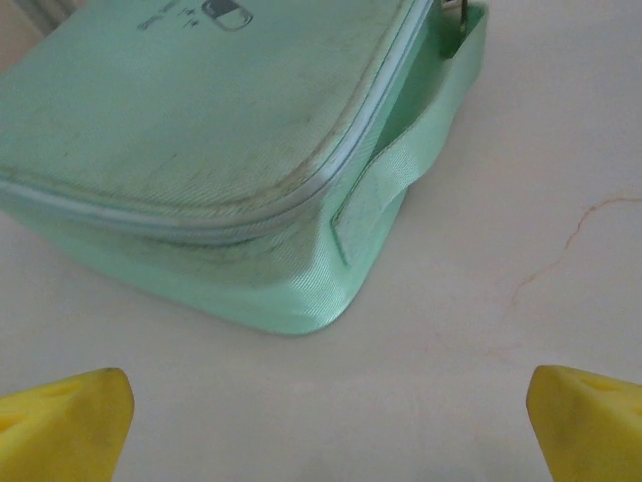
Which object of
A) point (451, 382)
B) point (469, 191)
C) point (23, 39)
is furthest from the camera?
point (23, 39)

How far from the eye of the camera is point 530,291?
6.80 inches

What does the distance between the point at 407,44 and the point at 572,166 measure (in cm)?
11.4

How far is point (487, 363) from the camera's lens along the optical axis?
0.16 m

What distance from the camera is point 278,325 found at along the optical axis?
18.2 centimetres

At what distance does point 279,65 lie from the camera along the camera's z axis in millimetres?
159

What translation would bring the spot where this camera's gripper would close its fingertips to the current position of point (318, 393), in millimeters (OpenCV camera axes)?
(-3, 32, 78)

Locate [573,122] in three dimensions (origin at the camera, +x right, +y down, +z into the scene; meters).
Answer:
(0.140, -0.066, 0.217)

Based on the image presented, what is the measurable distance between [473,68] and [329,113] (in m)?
0.11

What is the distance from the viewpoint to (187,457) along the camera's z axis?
17.1cm

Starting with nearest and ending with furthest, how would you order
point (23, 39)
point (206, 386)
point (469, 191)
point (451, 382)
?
point (451, 382), point (206, 386), point (469, 191), point (23, 39)

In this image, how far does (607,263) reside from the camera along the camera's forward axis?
17.1 centimetres

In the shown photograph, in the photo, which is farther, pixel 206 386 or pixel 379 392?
pixel 206 386

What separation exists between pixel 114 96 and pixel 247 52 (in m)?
0.07

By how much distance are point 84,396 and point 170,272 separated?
0.316 feet

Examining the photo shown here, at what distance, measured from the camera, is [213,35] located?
18.8cm

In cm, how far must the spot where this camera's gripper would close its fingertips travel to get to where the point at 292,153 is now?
7.3

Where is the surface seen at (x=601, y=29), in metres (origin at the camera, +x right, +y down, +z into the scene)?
(0.179, -0.135, 0.251)

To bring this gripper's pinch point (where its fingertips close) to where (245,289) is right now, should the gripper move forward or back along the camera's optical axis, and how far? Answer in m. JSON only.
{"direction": "forward", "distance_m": 0.063}

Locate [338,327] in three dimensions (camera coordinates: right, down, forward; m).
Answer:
(0.008, 0.041, 0.185)

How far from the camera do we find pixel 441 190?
21.3 cm

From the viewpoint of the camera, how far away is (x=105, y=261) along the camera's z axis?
203mm

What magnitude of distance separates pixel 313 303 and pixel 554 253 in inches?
4.43

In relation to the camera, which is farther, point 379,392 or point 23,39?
point 23,39

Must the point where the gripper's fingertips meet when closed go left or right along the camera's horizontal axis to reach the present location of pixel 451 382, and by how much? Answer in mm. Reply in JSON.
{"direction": "right", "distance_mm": 52}

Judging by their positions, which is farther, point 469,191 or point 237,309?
point 469,191

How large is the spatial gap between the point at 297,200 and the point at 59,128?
5.09 inches
